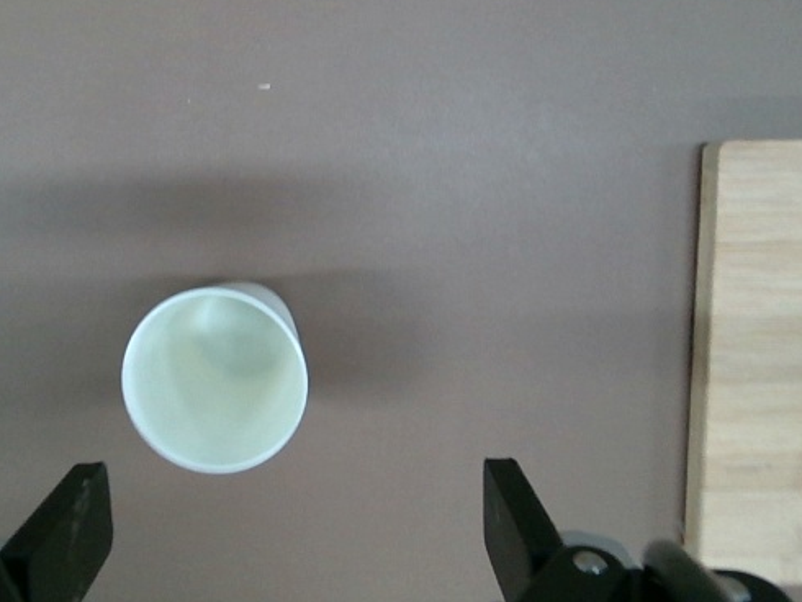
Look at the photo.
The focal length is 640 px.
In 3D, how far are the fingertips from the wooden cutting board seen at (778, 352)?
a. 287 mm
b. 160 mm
a. 287 mm
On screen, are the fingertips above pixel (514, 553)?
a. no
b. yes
b. yes
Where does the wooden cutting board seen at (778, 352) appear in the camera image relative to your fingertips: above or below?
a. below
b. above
b. above
